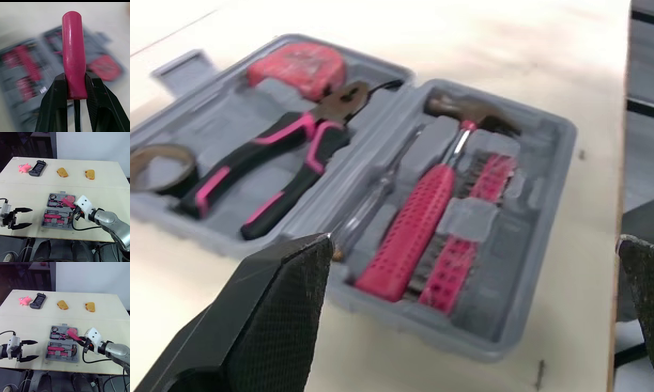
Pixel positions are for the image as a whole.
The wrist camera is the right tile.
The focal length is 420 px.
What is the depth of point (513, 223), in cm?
24.2
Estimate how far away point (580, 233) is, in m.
0.258
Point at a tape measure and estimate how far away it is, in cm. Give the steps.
Pixel: (295, 65)
Edge pixels: (259, 58), (346, 79)
Size in the image = √((346 − 259)² + (79 − 58)²) = 89 px
Real size ≈ 6.5 cm
Depth = focal length × real size ÷ size in the image = 420 × 6.5 ÷ 89 = 30.7 cm
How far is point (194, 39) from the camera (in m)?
0.363
